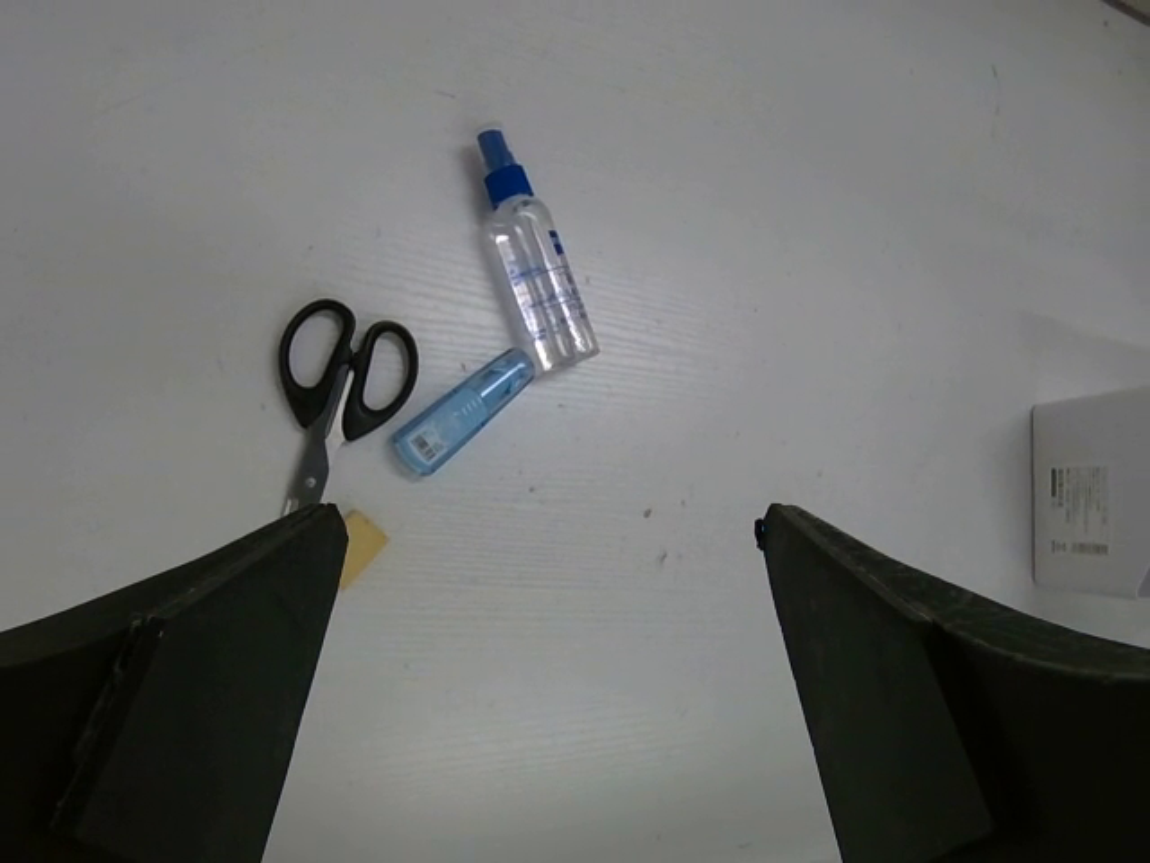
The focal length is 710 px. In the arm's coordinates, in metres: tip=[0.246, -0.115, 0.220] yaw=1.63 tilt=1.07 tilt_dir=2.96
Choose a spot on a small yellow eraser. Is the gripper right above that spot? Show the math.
Small yellow eraser: pixel (365, 538)
Going straight down, the gripper lands at: (397, 530)
Offset right in the picture ≈ -0.016 m
Offset up in the picture ≈ -0.004 m
Picture right, in the arm's axes = (cos(yaw), sin(yaw)) = (cos(1.63), sin(1.63)) = (-0.059, 0.998)
Picture up, in the arm's axes = (-sin(yaw), cos(yaw)) = (-0.998, -0.059)
Move = offset right × picture right + offset up × picture up = -0.016 × (-0.059, 0.998) + (-0.004) × (-0.998, -0.059) = (0.005, -0.016) m
Target = tip + move = (0.246, -0.115) + (0.005, -0.016) = (0.251, -0.131) m
Length of the move = √(0.005² + (-0.016)²) = 0.017 m
Lined up (within 0.02 m)? 0.017 < 0.02, so yes
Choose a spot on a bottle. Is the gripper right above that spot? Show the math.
Bottle: pixel (529, 259)
Going straight down, the gripper lands at: (397, 530)
Offset right in the picture ≈ 0.058 m
Offset up in the picture ≈ 0.137 m
Picture right, in the arm's axes = (cos(yaw), sin(yaw)) = (cos(1.63), sin(1.63)) = (-0.059, 0.998)
Picture up, in the arm's axes = (-sin(yaw), cos(yaw)) = (-0.998, -0.059)
Move = offset right × picture right + offset up × picture up = 0.058 × (-0.059, 0.998) + 0.137 × (-0.998, -0.059) = (-0.140, 0.050) m
Target = tip + move = (0.246, -0.115) + (-0.140, 0.050) = (0.106, -0.065) m
Length of the move = √((-0.140)² + 0.050²) = 0.149 m
Lined up (within 0.02 m)? 0.149 ≥ 0.02, so no
